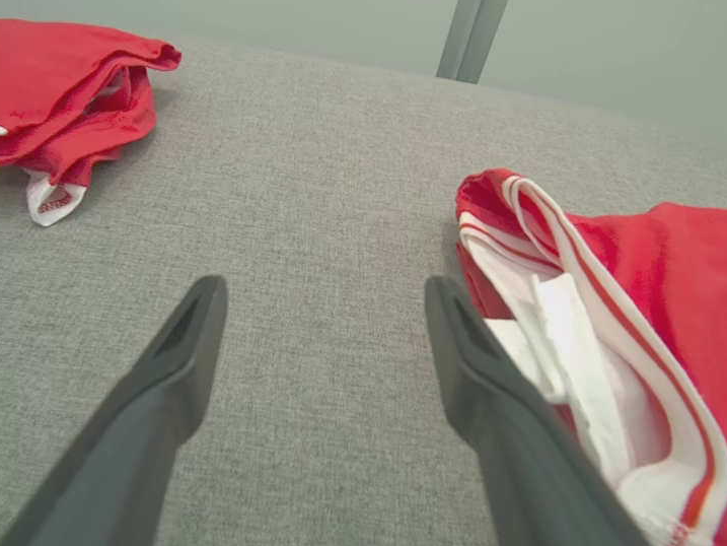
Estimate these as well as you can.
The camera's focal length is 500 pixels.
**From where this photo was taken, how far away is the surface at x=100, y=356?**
roughly 170 mm

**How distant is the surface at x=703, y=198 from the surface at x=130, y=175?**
roughly 354 mm

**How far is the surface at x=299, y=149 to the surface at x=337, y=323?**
roughly 128 mm

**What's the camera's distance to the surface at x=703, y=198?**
roughly 341 mm

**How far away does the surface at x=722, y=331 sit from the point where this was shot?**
roughly 191 mm

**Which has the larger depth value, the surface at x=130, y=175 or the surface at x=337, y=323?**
the surface at x=130, y=175

